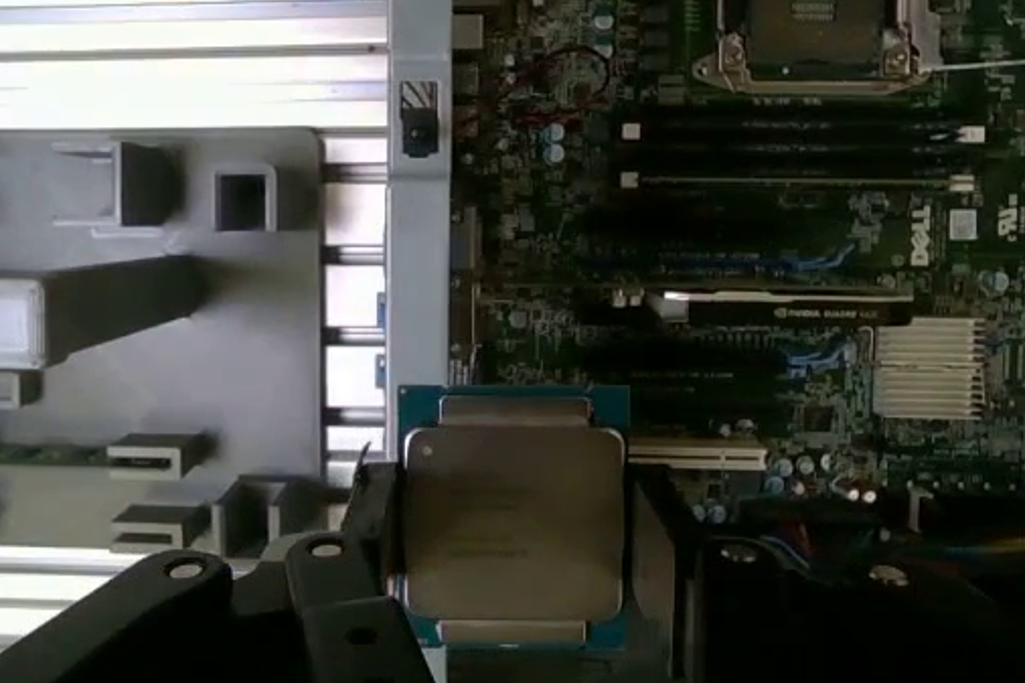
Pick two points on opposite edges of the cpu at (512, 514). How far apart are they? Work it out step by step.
Actual size ≈ 5.0 cm
Endpoints: (512, 390), (512, 645)
Size in pixels = 645 − 390 = 255 px
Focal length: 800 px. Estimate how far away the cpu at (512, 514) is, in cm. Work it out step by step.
Depth = focal length × actual size / size in pixels = 800 × 5.0 / 255 = 15.7 cm
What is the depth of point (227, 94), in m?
0.388
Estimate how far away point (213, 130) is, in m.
0.386
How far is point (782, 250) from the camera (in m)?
0.356
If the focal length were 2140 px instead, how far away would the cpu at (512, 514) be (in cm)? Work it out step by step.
Depth = focal length × actual size / size in pixels = 2140 × 5.0 / 255 = 42.0 cm
